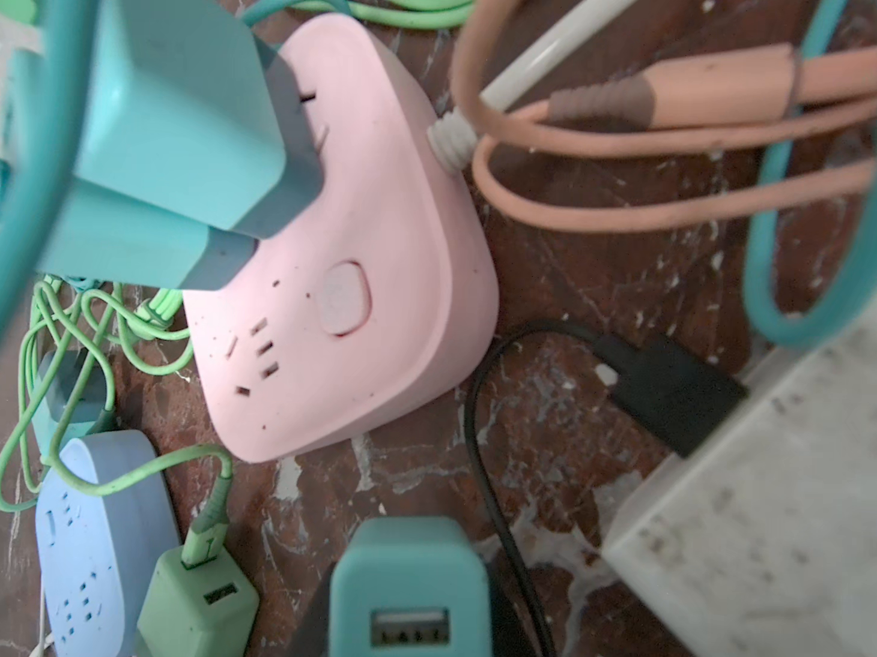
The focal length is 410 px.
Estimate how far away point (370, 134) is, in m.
0.094
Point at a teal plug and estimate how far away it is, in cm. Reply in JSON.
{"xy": [409, 628], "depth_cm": 6.5}
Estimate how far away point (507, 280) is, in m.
0.107
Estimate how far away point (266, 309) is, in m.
0.113
